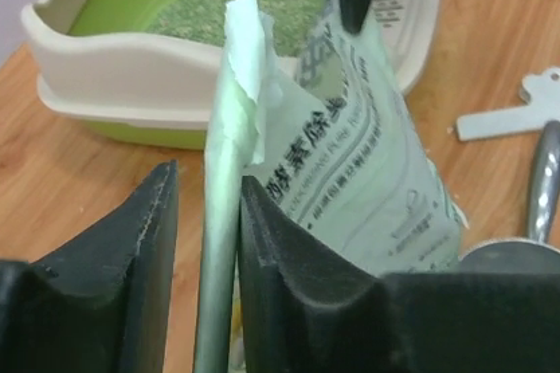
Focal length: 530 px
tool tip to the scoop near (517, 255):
25.7 cm
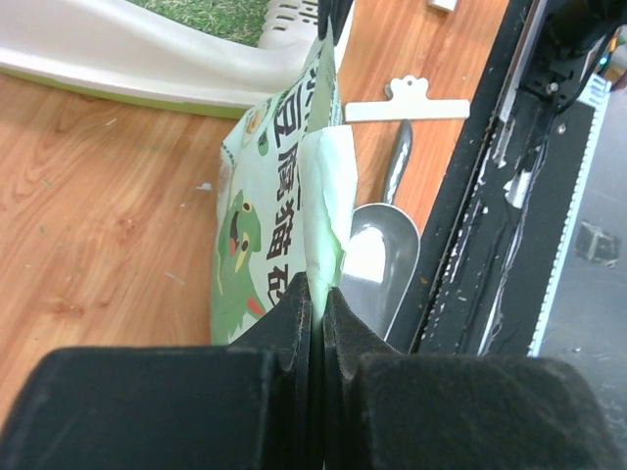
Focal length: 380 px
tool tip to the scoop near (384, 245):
25.3 cm
